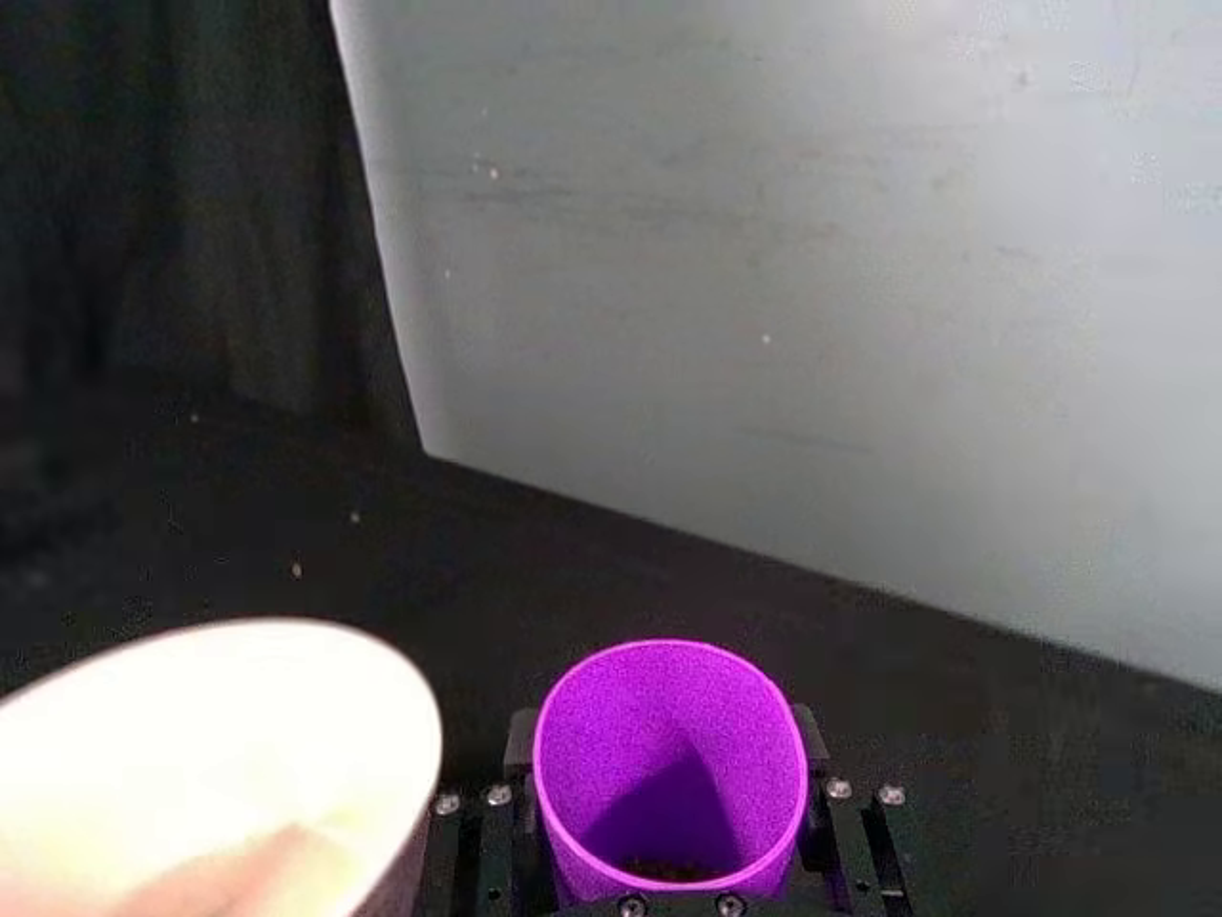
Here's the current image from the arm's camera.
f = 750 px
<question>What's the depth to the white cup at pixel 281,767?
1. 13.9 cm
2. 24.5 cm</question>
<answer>2</answer>
